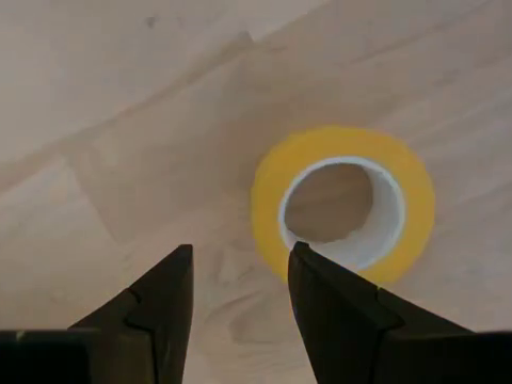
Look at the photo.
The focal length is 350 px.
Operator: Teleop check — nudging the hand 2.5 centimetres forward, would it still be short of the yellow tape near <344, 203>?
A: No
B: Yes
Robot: B
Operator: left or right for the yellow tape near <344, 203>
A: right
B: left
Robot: A
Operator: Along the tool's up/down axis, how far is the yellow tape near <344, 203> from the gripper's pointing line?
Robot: 0.2 centimetres up.
